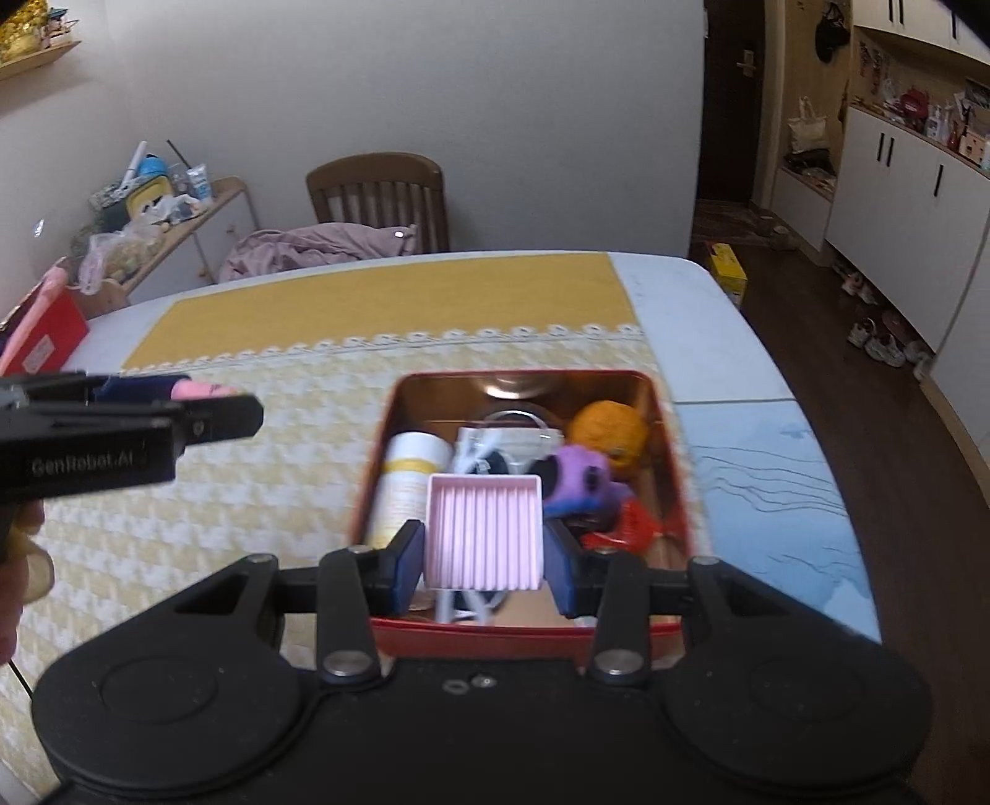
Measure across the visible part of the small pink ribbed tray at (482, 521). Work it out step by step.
Physical size ≈ 3.9 cm
Edges: (483, 590), (485, 475)
Size in the image = sqrt((485 - 483)^2 + (590 - 475)^2) = 115 px
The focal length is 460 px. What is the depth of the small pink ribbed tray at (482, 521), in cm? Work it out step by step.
Depth = focal length * physical size / size in the image = 460 * 3.9 / 115 = 15.6 cm
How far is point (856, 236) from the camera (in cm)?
158.5
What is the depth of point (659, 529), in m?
0.279
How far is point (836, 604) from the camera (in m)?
0.231
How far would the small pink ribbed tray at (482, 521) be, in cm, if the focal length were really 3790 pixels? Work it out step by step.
Depth = focal length * physical size / size in the image = 3790 * 3.9 / 115 = 128.5 cm
